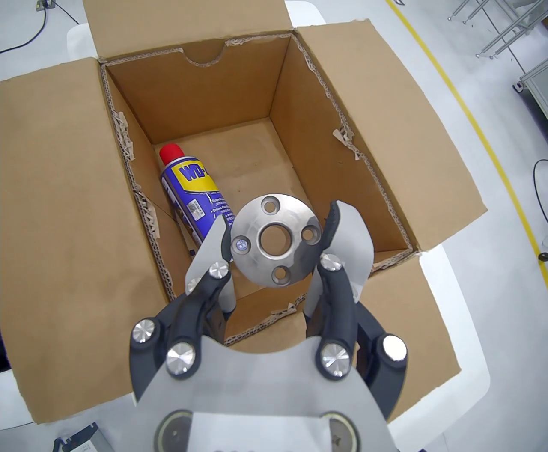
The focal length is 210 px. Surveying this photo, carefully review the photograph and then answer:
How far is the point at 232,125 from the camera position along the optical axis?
36.8 centimetres

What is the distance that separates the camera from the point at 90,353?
0.138 meters

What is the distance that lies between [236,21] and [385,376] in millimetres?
334

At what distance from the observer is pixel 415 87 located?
250 mm

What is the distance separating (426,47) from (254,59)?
8.112 ft

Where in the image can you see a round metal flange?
(276,238)

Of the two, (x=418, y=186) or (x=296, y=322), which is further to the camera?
(x=418, y=186)

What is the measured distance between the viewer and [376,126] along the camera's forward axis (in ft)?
0.739

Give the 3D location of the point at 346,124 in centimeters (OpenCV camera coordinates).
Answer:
(9.1, -10.9, 22.7)

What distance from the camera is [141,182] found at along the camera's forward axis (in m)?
0.193

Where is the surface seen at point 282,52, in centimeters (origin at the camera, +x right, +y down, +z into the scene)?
(2.3, -22.3, 26.0)

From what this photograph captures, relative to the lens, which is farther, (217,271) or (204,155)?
(204,155)

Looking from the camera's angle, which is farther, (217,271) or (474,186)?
(474,186)

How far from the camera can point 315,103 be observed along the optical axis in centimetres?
25.6

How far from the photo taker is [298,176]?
1.199 feet

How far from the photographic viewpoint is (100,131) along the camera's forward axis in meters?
0.175

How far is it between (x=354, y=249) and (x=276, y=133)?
1.134 ft

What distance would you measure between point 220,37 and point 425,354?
15.40 inches

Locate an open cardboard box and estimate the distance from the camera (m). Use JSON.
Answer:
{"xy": [351, 124], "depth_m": 0.225}
